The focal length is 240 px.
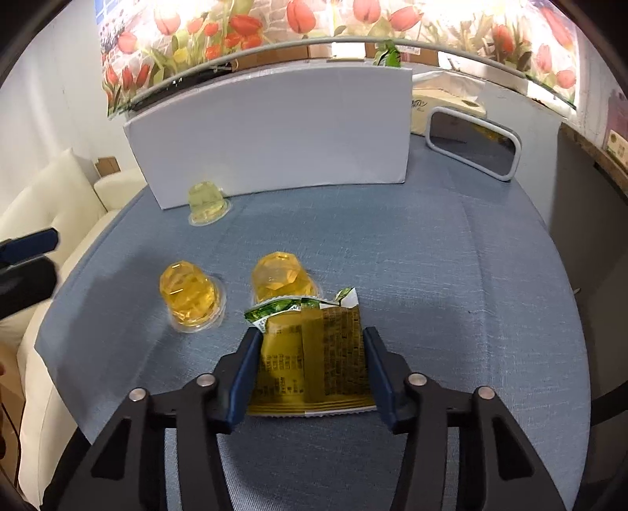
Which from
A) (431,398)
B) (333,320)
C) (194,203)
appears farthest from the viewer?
(194,203)

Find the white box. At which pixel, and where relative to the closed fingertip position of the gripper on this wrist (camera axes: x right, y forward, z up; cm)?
(275, 130), offset (-3.1, 5.4, 15.9)

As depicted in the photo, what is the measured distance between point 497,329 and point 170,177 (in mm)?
318

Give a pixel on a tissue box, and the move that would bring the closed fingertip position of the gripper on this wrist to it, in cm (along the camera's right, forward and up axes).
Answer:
(444, 102), offset (19.8, 12.1, 28.6)

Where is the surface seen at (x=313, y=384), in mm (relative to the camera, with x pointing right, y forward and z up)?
(2, 101, -51)

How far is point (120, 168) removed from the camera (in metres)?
0.81

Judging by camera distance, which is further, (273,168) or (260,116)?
(273,168)

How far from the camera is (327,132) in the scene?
0.605 feet

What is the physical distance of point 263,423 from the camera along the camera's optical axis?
0.340 ft

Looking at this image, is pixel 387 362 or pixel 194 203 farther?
pixel 194 203

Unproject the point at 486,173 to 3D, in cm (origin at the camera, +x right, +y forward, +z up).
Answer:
(23.2, 23.5, 12.8)

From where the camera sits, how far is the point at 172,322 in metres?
0.15

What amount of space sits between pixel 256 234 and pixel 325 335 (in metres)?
0.12

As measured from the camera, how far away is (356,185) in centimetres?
22.6

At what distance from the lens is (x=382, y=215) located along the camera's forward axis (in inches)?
7.58

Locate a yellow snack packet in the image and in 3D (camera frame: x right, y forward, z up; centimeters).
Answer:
(314,366), at (0.2, 10.2, -4.2)

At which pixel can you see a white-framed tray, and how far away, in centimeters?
(471, 146), 22.9 centimeters

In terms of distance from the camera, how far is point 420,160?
0.26 metres

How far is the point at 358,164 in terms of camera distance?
20.9 centimetres

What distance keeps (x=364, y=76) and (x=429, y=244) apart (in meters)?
0.14

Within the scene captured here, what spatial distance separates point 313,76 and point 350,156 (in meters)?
0.08

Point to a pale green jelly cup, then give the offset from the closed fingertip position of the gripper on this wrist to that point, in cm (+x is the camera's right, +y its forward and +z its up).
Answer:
[206,201], offset (-9.8, 7.8, 10.3)
